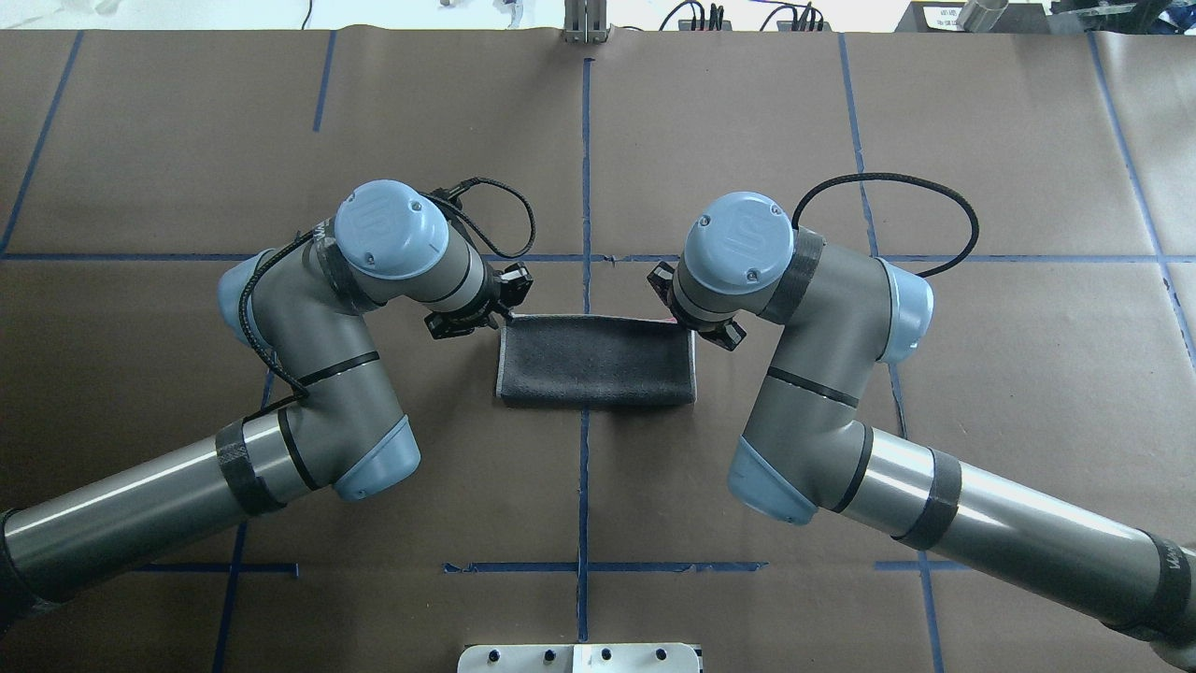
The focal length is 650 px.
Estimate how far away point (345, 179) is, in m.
0.937
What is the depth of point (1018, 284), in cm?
89.1
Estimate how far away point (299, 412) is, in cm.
53.3
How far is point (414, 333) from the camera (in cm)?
85.7
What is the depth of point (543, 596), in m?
0.741
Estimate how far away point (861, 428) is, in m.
0.512
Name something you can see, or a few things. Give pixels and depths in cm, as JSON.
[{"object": "aluminium frame post", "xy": [585, 21], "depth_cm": 99.2}]
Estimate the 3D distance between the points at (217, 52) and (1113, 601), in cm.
128.1
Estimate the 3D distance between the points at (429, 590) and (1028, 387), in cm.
78.0
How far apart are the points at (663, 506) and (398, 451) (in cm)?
35.7
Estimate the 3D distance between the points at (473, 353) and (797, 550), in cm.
46.4
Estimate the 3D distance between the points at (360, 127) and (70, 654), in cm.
73.8
